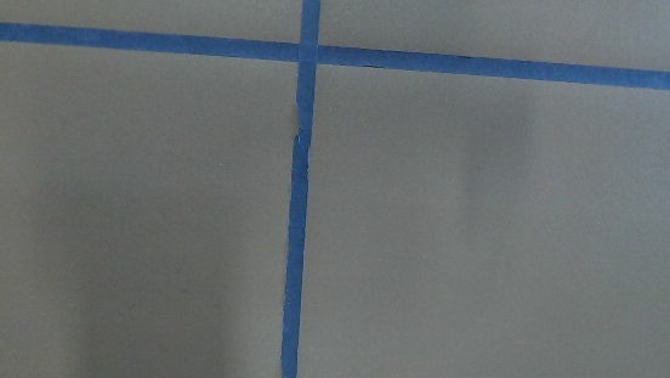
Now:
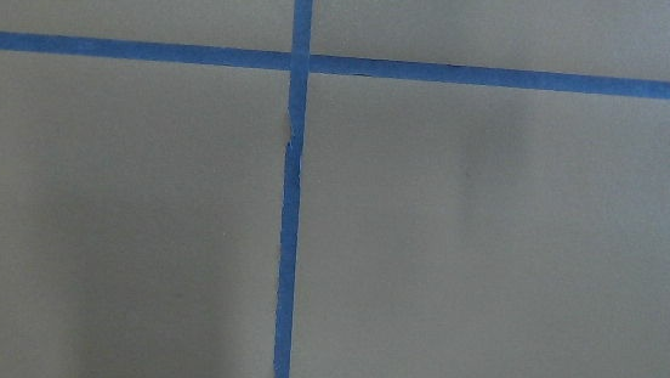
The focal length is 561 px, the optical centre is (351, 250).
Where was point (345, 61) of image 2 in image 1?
[354, 52]
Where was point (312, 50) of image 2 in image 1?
[321, 41]
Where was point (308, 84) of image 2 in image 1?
[317, 75]
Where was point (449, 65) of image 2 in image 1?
[460, 56]
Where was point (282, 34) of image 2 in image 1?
[290, 25]
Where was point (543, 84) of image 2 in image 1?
[556, 75]
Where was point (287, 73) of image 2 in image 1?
[295, 64]
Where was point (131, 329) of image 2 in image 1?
[137, 325]
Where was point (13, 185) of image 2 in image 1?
[17, 178]
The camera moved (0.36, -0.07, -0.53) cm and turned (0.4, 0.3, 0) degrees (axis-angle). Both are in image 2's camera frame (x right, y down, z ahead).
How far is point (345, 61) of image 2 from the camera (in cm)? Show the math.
Same point in image 1: (354, 52)
Lens distortion: small
With the camera's turn undone = (354, 52) rotated by (-0.4, -0.3, 0) degrees = (351, 56)
Parallax in x = 351 - 345 = 6 px, too small to triangulate
Depth ~ 31.8 cm
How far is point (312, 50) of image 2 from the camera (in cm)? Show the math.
Same point in image 1: (321, 41)
Lens distortion: small
With the camera's turn undone = (321, 41) rotated by (-0.4, -0.3, 0) degrees = (318, 45)
Parallax in x = 318 - 312 = 6 px, too small to triangulate
Depth ~ 31.7 cm
